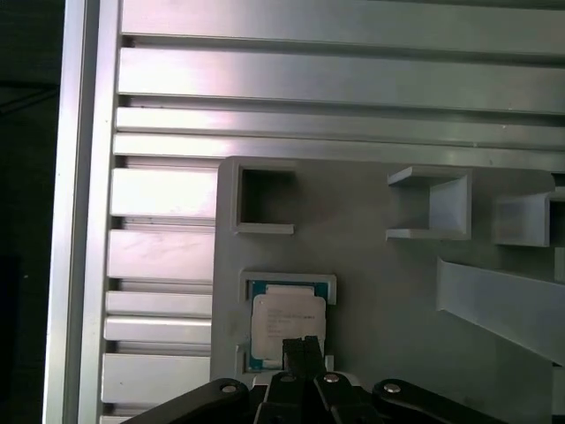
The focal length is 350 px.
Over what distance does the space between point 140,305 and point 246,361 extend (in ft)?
0.257

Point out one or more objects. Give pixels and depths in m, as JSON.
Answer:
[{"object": "cpu", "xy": [286, 320], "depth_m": 0.206}]

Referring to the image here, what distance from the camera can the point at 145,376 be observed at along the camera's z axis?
8.86 inches

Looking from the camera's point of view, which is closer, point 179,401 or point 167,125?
point 179,401

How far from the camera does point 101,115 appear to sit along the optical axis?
0.750 ft

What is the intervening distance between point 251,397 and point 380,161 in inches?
6.75

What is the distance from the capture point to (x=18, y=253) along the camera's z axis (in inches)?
41.79

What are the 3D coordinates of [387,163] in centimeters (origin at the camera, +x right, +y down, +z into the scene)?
(6.9, -3.3, 22.5)

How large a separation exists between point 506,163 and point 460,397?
15.5 cm

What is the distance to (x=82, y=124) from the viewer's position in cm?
22.8

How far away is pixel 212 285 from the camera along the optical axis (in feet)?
0.748

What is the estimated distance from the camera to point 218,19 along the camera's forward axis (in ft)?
0.760

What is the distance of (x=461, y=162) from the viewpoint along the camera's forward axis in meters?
0.231

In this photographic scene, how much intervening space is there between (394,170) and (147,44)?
18.4 cm

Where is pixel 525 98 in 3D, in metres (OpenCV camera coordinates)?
(0.165, -0.079, 0.233)

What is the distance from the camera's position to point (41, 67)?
3.580 ft

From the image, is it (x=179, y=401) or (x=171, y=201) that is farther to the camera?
(x=171, y=201)
